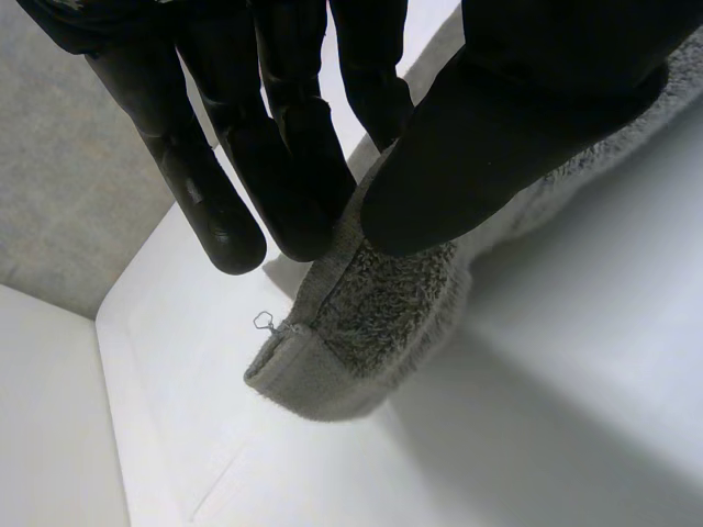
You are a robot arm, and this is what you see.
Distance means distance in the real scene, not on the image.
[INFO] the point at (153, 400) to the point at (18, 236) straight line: 39.7 centimeters
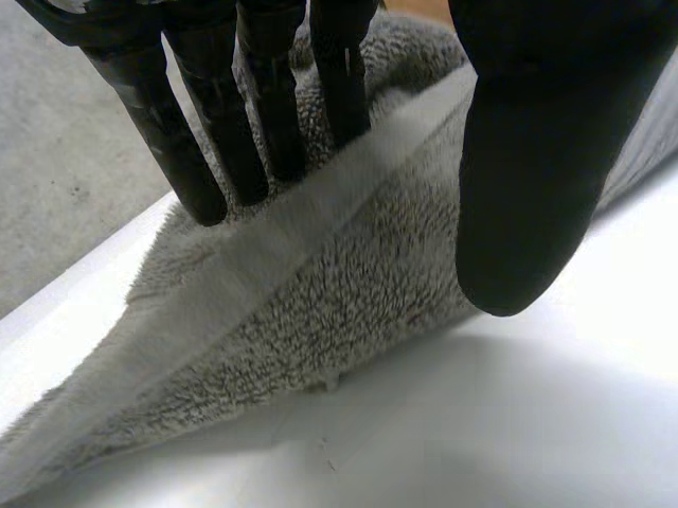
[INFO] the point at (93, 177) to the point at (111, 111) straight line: 10.6 centimeters
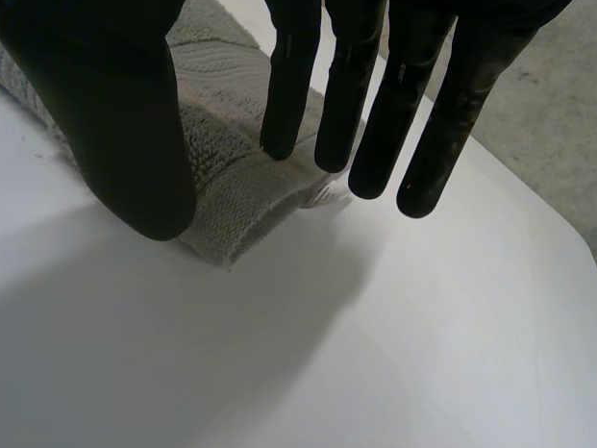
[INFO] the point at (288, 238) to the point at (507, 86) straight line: 54.5 centimeters
